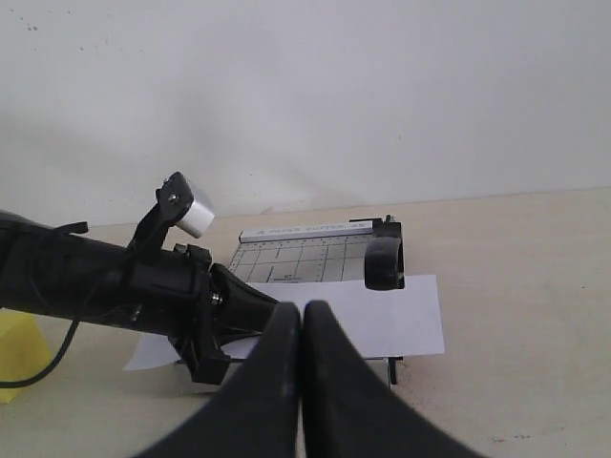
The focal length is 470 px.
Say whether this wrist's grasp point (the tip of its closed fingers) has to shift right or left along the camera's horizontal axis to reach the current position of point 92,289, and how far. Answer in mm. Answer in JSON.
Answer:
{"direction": "left", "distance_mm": 138}

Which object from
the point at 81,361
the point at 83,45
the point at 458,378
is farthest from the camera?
the point at 83,45

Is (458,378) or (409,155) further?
(409,155)

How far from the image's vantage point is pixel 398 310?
399mm

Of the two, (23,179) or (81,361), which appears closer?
(81,361)

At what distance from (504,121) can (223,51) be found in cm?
37.8

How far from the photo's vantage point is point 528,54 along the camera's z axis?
1.858 feet

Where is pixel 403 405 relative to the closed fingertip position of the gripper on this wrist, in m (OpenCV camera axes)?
(0.016, -0.002, -0.047)

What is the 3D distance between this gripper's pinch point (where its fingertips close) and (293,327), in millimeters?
22

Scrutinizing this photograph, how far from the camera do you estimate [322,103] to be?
0.638 m

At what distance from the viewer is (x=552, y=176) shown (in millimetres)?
626

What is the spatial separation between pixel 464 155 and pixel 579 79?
6.14 inches

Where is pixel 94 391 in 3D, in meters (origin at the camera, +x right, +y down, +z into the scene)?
(-0.193, 0.168, 0.438)

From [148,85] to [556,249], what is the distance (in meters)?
0.565

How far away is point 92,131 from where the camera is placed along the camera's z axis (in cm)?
72.6

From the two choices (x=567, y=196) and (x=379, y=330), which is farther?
(x=567, y=196)

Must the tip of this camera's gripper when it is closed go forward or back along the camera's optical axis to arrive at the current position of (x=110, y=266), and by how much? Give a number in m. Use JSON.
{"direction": "forward", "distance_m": 0.197}

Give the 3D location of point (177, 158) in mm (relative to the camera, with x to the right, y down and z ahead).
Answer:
(-194, -78, 720)

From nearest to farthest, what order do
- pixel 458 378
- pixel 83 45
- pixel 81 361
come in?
pixel 458 378 < pixel 81 361 < pixel 83 45

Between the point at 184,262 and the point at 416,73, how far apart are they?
0.403 meters

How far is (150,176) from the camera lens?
743mm

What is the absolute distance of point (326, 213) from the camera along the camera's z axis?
69.7 cm

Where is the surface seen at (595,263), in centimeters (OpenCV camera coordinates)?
(29.4, 5.5, 48.0)

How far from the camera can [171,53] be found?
64.8 cm

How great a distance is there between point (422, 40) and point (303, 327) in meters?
0.553

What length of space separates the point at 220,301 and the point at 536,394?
0.799ft

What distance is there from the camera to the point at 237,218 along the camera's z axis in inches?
29.06
